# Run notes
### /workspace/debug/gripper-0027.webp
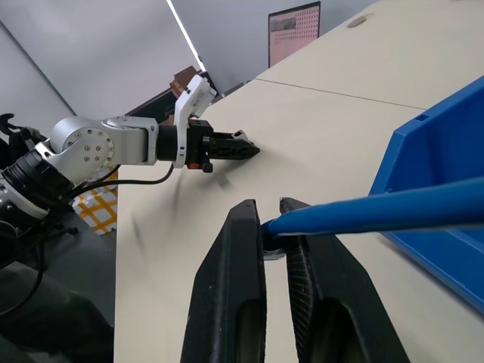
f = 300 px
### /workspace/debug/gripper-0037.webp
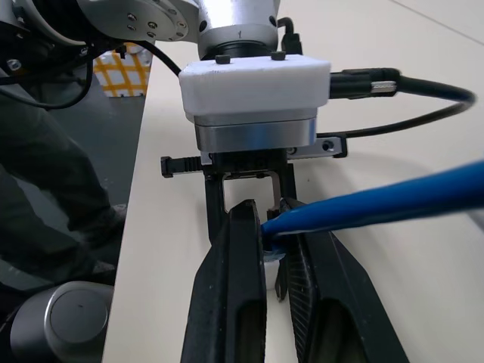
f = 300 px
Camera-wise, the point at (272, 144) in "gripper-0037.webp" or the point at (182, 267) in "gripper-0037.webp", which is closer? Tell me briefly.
The point at (272, 144) in "gripper-0037.webp".
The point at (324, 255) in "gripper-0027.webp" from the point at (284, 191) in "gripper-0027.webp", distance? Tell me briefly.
254 mm or so.
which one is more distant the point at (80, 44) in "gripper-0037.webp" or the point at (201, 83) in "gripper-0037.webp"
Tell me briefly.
The point at (80, 44) in "gripper-0037.webp".
